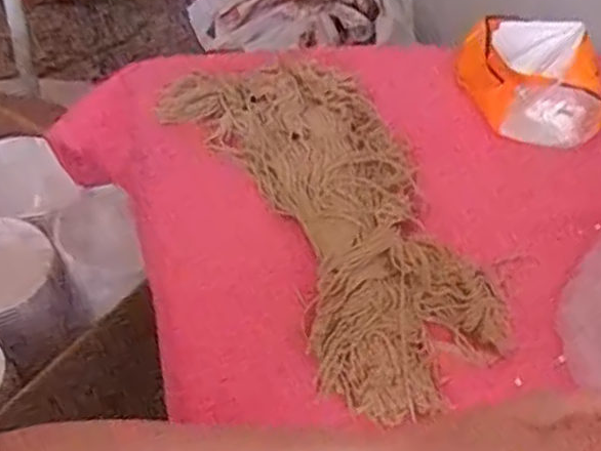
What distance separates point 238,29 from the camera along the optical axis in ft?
4.204

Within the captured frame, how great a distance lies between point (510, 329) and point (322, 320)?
13.5 cm

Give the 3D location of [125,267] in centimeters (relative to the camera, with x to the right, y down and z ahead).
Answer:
(-22.1, 5.6, 93.1)

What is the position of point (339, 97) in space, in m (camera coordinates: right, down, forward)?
(0.037, -0.112, 0.641)

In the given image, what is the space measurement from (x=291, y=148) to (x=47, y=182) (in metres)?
0.528

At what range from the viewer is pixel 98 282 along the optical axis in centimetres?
92.8

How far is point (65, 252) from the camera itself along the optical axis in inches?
37.43

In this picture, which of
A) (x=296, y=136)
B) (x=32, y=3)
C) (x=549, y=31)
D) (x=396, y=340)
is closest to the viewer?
(x=396, y=340)

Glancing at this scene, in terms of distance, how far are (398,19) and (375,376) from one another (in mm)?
922

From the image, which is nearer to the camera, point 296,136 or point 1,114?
point 296,136

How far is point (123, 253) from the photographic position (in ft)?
3.080

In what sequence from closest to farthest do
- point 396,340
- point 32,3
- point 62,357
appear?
point 396,340 → point 62,357 → point 32,3

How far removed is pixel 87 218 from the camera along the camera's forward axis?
96.2cm

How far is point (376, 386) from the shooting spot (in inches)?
17.05

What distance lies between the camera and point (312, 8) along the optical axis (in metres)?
1.238

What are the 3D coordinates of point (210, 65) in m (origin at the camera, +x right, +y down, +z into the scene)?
(-0.082, -0.149, 0.696)

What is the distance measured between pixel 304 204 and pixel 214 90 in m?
0.155

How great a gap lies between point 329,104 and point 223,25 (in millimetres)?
728

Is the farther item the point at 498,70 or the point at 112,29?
the point at 112,29

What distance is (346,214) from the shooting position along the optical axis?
53.0 cm

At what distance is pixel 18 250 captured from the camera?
961 mm

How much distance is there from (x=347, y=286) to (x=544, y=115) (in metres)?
0.332
